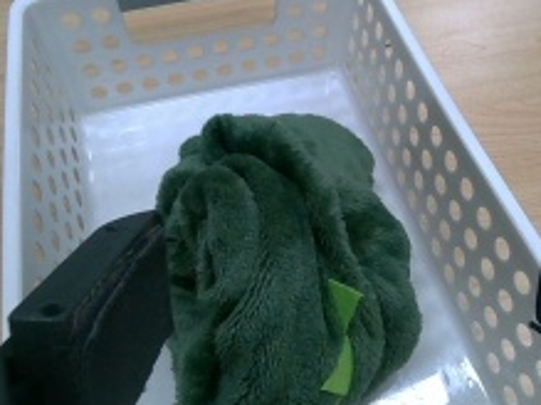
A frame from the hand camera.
distance from camera to the point at (287,337) (millimeters)? Tell me briefly. -> I'd estimate 147mm.
Camera distance of the point at (161,391) (millimeters)? Tell me briefly. -> It's 224mm away.
Checking: how far is the point at (478,275) from the point at (30,134) (millimeters)? Tell me briefly. -> Approximately 186mm.
